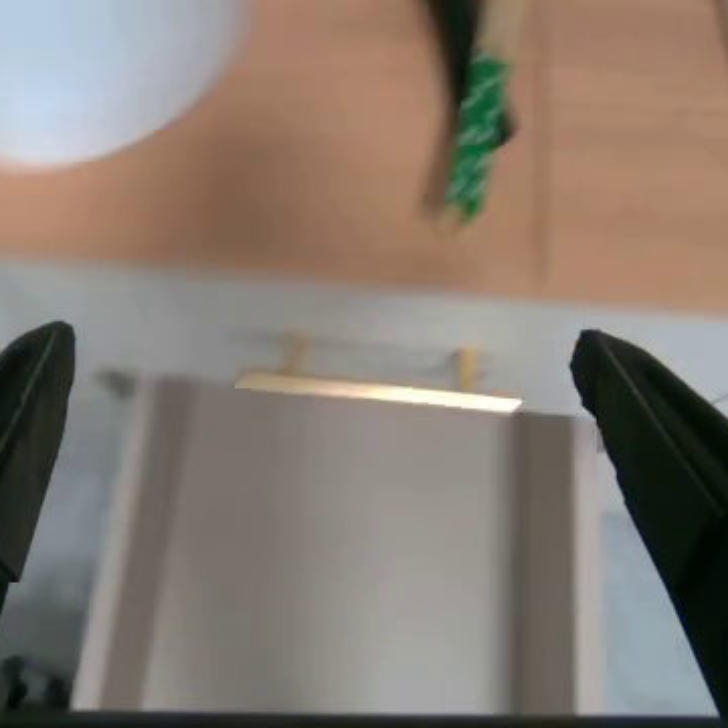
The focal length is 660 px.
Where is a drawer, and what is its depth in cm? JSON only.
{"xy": [352, 569], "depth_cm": 60.4}
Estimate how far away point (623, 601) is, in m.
0.887
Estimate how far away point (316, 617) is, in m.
0.595
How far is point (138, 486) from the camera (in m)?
0.492
